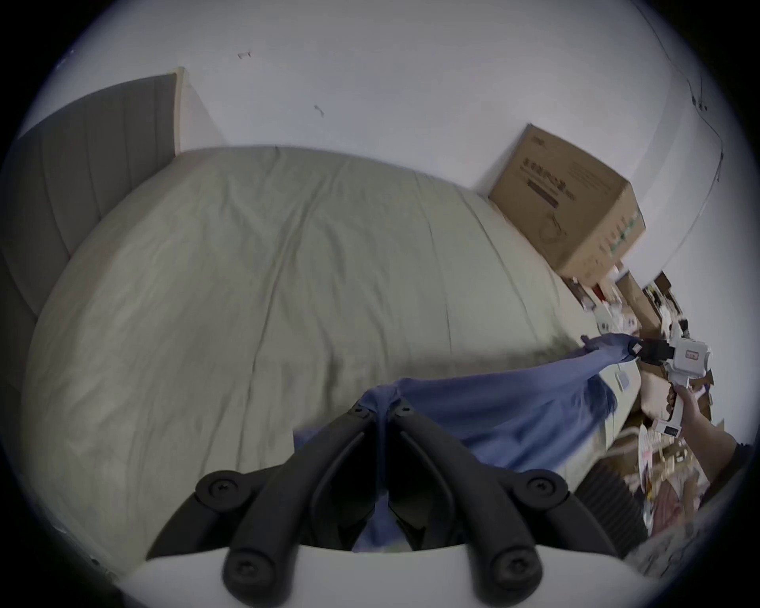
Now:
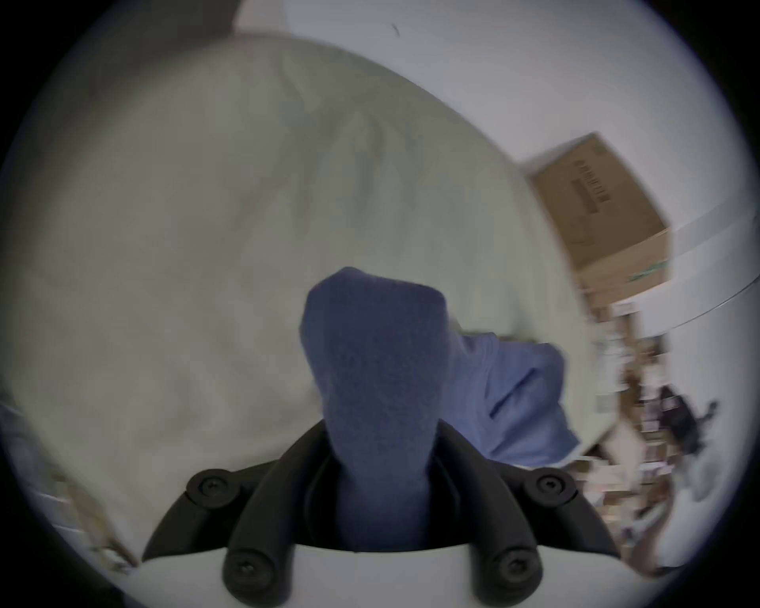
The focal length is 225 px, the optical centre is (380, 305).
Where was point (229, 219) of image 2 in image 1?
[203, 398]
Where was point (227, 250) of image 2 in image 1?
[212, 425]
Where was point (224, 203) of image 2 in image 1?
[194, 384]
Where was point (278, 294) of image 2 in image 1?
[261, 448]
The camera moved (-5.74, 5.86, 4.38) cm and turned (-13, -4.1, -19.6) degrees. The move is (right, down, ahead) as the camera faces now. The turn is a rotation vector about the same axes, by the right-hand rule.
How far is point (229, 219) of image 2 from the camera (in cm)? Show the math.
In image 1: (203, 398)
Lens distortion: too large to triangulate
Depth by eye ≈ 14.5 cm
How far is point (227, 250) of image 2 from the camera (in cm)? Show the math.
In image 1: (212, 425)
Lens distortion: too large to triangulate
Depth by eye ≈ 13.9 cm
